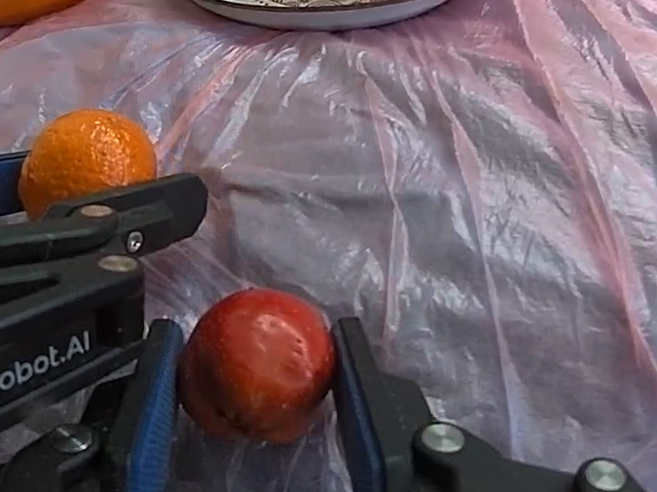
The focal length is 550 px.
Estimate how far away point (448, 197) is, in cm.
15.2
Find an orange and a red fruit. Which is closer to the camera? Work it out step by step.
Orange: at (89, 161), depth: about 13.9 cm
Red fruit: at (258, 376), depth: about 9.7 cm
Depths: 9.7 < 13.9
Closer to the camera: red fruit
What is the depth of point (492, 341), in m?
0.122
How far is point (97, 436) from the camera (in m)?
0.080
